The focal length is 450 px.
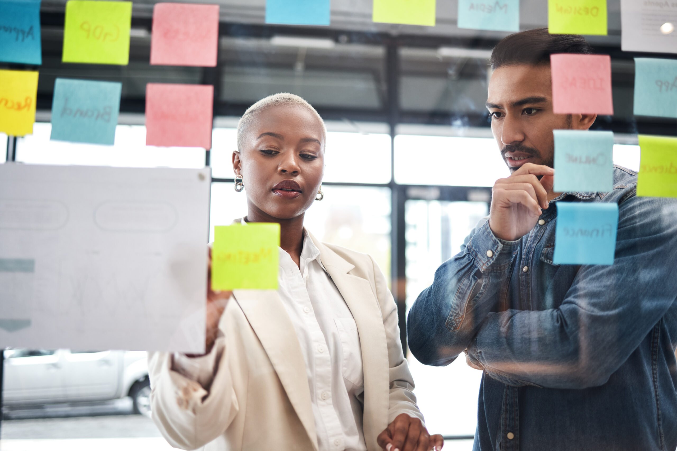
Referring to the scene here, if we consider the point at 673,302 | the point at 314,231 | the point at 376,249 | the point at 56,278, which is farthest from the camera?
the point at 376,249

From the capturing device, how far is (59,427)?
1016mm

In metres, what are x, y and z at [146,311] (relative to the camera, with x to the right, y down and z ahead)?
(-0.30, 0.14, 0.71)

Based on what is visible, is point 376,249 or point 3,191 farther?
point 376,249

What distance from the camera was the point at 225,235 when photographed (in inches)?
27.8

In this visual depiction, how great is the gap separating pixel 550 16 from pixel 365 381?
0.80 m

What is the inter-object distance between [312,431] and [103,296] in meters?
0.45

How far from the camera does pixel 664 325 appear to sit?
854 mm

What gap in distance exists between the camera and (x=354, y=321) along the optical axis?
1.03 m

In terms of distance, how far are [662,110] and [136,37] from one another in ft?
3.04

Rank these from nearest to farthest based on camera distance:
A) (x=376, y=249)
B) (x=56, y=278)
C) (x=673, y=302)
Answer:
(x=56, y=278), (x=673, y=302), (x=376, y=249)

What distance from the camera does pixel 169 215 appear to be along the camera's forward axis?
708 millimetres

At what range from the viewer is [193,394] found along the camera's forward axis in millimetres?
706

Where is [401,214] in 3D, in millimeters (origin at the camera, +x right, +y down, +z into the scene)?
(366, -61, 2607)

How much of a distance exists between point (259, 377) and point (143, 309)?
27cm

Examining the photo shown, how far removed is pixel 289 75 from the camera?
228cm

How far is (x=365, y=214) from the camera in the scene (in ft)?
7.73

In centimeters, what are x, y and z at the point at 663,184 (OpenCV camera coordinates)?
(57, -7, 79)

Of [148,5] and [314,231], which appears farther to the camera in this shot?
[314,231]

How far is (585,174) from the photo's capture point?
2.48 feet

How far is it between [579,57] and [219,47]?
63 centimetres

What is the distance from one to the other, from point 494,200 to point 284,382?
0.53 meters

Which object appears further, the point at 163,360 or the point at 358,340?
the point at 358,340
